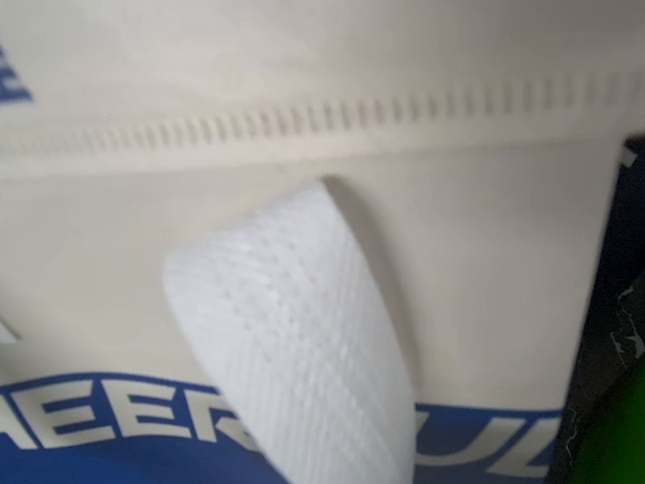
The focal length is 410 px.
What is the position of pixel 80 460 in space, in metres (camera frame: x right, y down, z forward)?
(-0.066, 0.057, 0.120)

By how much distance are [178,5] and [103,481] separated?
123 mm

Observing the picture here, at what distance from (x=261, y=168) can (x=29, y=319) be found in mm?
65

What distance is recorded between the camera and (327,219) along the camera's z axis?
0.064 metres

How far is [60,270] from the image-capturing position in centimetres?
8.5

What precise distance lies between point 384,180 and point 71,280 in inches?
2.49

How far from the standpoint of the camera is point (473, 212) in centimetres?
6.2

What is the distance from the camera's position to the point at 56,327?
0.310 feet

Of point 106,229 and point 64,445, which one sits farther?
point 64,445

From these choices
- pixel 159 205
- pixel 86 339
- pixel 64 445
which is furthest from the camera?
pixel 64 445

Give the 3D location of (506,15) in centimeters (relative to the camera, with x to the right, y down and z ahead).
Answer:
(2.2, -2.5, 4.9)

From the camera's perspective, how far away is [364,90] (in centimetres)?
5.6

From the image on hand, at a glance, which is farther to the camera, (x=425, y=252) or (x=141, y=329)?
(x=141, y=329)

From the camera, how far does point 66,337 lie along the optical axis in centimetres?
9.6

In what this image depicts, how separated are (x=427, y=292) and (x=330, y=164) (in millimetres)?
28

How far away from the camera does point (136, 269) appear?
0.080 meters

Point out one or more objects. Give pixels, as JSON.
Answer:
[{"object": "handle strap", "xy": [306, 361]}]

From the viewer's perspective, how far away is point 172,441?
110mm
